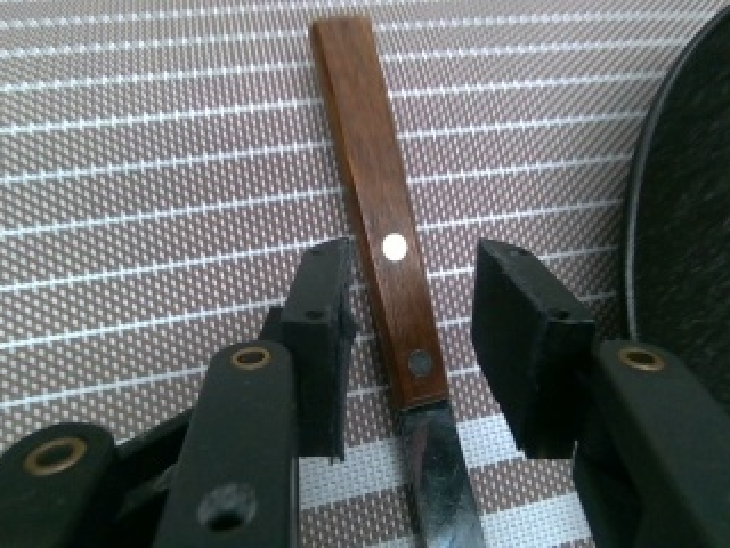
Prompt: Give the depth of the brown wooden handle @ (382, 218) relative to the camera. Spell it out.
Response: Twelve centimetres.

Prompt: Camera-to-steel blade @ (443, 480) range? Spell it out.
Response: Eleven centimetres.

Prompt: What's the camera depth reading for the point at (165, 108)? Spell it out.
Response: Thirteen centimetres.

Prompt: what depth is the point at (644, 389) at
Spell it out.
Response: Six centimetres.

